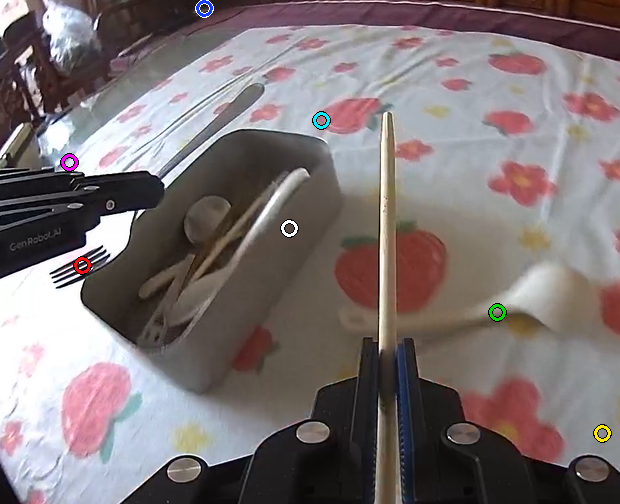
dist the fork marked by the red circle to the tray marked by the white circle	145 mm
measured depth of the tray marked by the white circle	282 mm
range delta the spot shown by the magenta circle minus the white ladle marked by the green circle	353 mm
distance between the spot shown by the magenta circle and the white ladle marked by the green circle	651 mm
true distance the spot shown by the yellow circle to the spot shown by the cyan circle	403 mm
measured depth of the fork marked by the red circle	242 mm
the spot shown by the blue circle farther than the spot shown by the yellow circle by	1527 mm
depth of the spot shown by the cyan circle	449 mm
